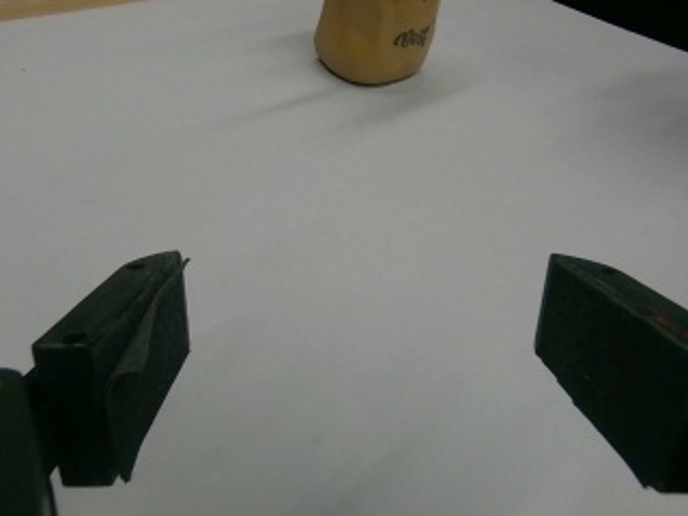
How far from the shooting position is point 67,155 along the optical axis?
23.0 cm

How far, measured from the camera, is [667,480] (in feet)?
0.237

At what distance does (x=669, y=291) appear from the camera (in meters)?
0.237

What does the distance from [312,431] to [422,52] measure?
279 millimetres

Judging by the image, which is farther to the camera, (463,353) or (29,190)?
(29,190)

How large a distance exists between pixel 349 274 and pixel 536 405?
0.294 ft

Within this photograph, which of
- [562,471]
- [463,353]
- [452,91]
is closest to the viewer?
[562,471]

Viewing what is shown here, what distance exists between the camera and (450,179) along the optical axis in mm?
271

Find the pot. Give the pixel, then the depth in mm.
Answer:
(377, 39), 304 mm

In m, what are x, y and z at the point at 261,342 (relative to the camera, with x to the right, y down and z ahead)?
(-0.032, 0.032, 0.176)

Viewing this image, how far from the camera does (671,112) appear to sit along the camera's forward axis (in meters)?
0.381

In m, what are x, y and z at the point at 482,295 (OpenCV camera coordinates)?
(0.062, 0.017, 0.213)

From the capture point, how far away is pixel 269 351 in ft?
0.572

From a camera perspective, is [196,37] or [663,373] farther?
[196,37]

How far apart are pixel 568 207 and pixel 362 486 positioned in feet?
0.658

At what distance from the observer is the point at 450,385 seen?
0.584 feet

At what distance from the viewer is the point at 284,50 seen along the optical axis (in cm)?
35.3

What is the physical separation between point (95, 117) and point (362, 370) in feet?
0.682
